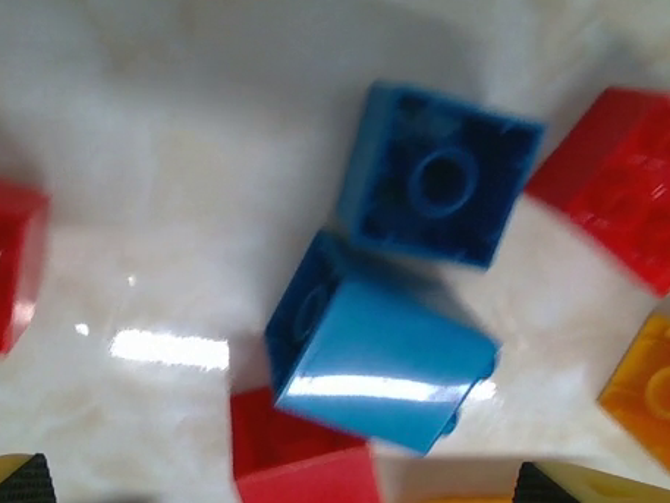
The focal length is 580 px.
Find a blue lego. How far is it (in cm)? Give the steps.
Pixel: (440, 164)
Opposite edges: (416, 256), (458, 102)
Size in pixels = √((458 - 416)² + (256 - 102)²) = 160 px
True size ≈ 3.1 cm
Distance = focal length · true size / size in pixels = 580 · 3.1 / 160 = 11.2 cm
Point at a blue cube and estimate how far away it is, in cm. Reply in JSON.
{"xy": [371, 362], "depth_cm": 11.8}
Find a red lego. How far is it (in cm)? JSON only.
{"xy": [638, 175], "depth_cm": 12.2}
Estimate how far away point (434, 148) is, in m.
0.113
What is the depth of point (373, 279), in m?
0.117
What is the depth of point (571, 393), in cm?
16.6
